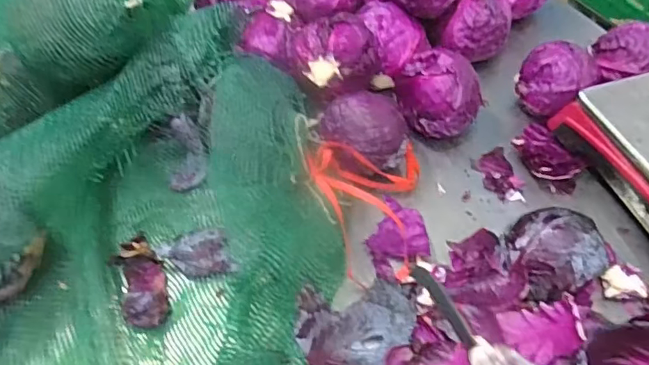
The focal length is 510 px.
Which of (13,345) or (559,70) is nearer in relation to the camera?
(13,345)

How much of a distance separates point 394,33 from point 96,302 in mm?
499

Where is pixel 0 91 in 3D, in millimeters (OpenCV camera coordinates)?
(-411, -116, 652)

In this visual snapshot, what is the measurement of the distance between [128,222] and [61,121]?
0.472 feet

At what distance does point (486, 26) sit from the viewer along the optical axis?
73.0cm

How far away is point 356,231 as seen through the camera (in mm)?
622

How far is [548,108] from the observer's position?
26.51 inches

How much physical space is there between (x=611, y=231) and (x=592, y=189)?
65 mm

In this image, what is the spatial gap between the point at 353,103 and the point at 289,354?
29.1 cm

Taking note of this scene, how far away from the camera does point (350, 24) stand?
0.632 metres

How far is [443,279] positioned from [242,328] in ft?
0.722

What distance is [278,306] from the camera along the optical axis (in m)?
0.509

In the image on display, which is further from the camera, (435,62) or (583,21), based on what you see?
(583,21)

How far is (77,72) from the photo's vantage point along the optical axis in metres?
0.614

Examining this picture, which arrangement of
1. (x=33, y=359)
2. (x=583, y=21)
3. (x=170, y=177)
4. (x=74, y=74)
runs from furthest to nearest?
1. (x=583, y=21)
2. (x=170, y=177)
3. (x=74, y=74)
4. (x=33, y=359)

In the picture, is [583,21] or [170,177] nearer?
[170,177]

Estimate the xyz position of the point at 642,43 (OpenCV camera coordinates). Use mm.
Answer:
(414, -181, 655)

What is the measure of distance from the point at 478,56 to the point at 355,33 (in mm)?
232

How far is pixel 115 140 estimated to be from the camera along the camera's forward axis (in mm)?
602

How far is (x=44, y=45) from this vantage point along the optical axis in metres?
0.583

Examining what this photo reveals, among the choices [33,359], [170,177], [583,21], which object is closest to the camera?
[33,359]

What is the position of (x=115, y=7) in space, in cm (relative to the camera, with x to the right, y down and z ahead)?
(-23.7, -19.9, 57.8)

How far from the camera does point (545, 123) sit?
0.691 m
